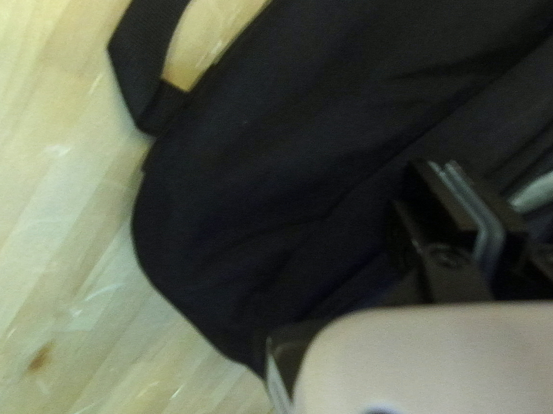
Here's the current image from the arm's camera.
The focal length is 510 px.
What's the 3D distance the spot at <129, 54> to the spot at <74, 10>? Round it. About 3 cm apart.
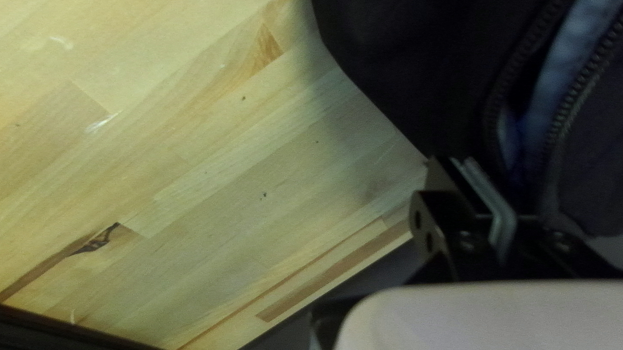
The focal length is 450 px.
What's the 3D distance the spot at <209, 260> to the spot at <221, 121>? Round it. About 13 cm apart.
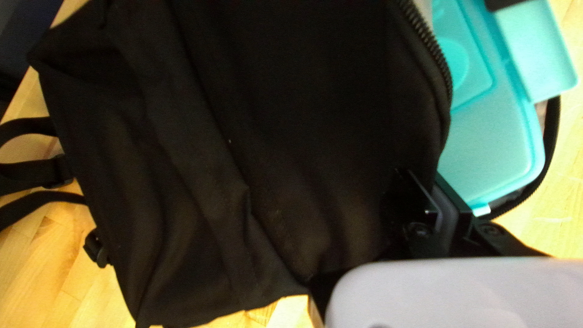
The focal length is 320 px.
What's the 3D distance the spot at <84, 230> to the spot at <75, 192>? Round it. About 4 cm apart.
